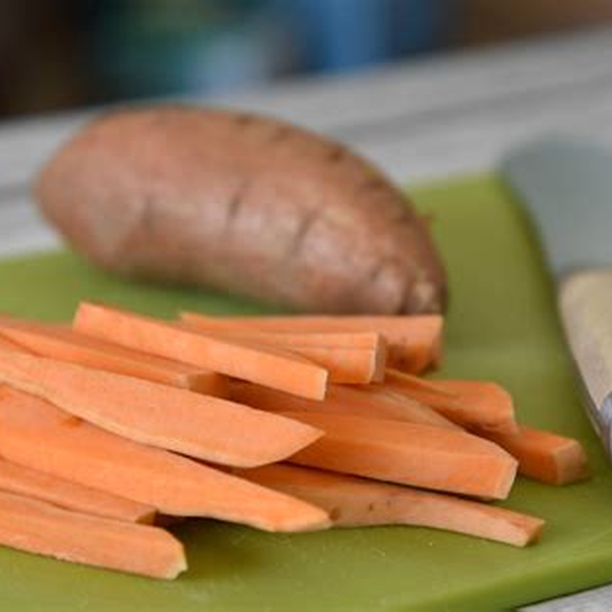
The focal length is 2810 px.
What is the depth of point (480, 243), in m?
1.055
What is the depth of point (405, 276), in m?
0.950
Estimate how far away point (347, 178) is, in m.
0.976
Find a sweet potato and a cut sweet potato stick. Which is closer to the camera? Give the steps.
Sweet potato: at (239, 212), depth ≈ 98.1 cm
Cut sweet potato stick: at (145, 409), depth ≈ 81.4 cm
Depths: 81.4 < 98.1
Answer: cut sweet potato stick
